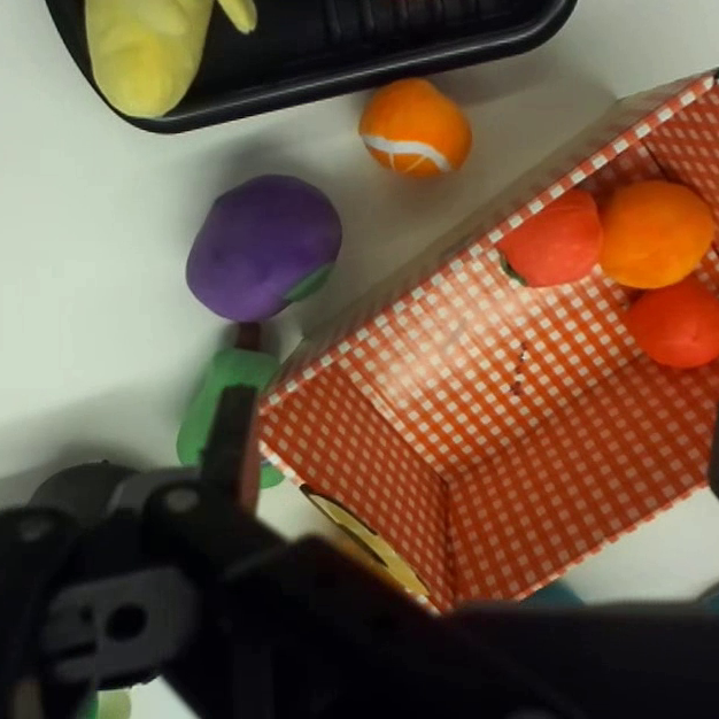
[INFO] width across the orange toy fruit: 55 mm.
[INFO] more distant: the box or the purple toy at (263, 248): The box.
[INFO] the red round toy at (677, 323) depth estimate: 438 mm.
